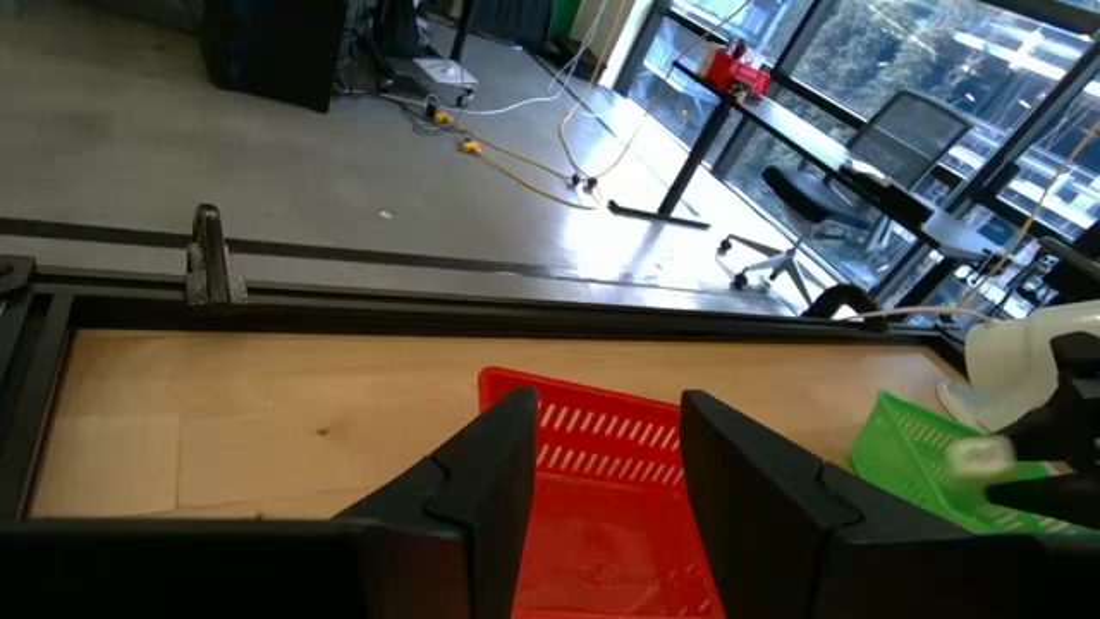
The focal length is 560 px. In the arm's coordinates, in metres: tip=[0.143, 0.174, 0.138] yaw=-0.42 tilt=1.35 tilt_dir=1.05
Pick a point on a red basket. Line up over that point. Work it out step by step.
Red basket: at (612, 549)
Where the gripper would land: below the image
Error right in the image ≈ 0.089 m
Error up in the image ≈ 0.085 m
Image right, in the arm's axes = (cos(yaw), sin(yaw)) = (cos(-0.42), sin(-0.42)) = (0.913, -0.408)
Image up, in the arm's axes = (-sin(yaw), cos(yaw)) = (0.408, 0.913)
Move = error right * image right + error up * image up = 0.089 * (0.913, -0.408) + 0.085 * (0.408, 0.913) = (0.116, 0.041) m
Goal = tip + move = (0.143, 0.174) + (0.116, 0.041) = (0.259, 0.215) m
Length of the move = sqrt(0.116^2 + 0.041^2) = 0.123 m
Lined up to begin with (within 0.02 m)? 0.123 >= 0.02, so no
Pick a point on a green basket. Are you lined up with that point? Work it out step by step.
Green basket: at (906, 435)
Where the gripper would land: below the image
Error right in the image ≈ 0.303 m
Error up in the image ≈ 0.197 m
Image right, in the arm's axes = (cos(yaw), sin(yaw)) = (cos(-0.42), sin(-0.42)) = (0.913, -0.408)
Image up, in the arm's axes = (-sin(yaw), cos(yaw)) = (0.408, 0.913)
Move = error right * image right + error up * image up = 0.303 * (0.913, -0.408) + 0.197 * (0.408, 0.913) = (0.357, 0.056) m
Goal = tip + move = (0.143, 0.174) + (0.357, 0.056) = (0.500, 0.230) m
Length of the move = sqrt(0.357^2 + 0.056^2) = 0.361 m
Lined up (within 0.02 m)? 0.361 >= 0.02, so no
